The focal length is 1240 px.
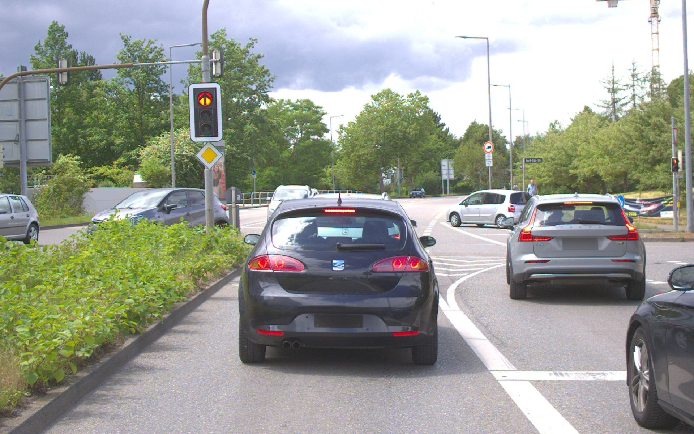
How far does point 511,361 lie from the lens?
1132 centimetres

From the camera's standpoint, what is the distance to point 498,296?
18.3m

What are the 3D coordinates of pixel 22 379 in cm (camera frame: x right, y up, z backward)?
(-212, -109, -814)

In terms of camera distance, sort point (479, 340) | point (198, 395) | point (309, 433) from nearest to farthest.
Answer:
1. point (309, 433)
2. point (198, 395)
3. point (479, 340)

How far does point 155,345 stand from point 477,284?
9.53 m

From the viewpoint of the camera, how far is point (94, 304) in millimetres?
11505

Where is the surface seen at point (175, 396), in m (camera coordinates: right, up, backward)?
(-1.26, -1.37, -9.25)

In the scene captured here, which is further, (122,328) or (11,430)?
(122,328)

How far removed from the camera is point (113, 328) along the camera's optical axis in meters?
9.41

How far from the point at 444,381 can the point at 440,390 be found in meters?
0.46

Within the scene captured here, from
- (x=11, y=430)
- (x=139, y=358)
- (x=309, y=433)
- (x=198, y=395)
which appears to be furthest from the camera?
(x=139, y=358)

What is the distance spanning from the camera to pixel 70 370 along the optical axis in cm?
877

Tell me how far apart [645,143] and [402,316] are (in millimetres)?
53371

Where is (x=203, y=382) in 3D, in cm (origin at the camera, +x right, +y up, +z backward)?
(-112, -134, -985)

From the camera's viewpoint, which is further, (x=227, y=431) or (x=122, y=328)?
(x=122, y=328)

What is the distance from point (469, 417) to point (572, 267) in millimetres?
8055

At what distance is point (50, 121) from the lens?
48.6 m

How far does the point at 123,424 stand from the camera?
8054mm

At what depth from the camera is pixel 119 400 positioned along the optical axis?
9.07 m

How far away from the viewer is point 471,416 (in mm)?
8599

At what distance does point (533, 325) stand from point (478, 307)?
2088 mm

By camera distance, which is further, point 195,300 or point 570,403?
point 195,300

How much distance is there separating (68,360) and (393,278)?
9.08 ft
